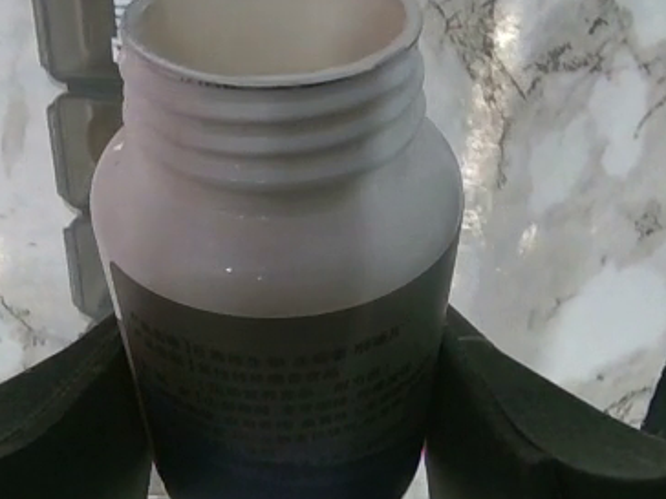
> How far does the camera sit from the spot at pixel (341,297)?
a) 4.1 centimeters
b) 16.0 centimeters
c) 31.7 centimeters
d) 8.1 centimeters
d)
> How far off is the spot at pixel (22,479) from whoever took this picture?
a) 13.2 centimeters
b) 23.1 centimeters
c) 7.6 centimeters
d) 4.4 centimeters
c)
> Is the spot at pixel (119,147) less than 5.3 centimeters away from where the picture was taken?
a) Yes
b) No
b)
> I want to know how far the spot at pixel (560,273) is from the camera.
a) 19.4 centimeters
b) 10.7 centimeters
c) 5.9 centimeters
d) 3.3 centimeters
a)
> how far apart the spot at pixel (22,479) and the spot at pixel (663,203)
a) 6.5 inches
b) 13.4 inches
a)
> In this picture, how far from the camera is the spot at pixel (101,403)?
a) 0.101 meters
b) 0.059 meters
a)
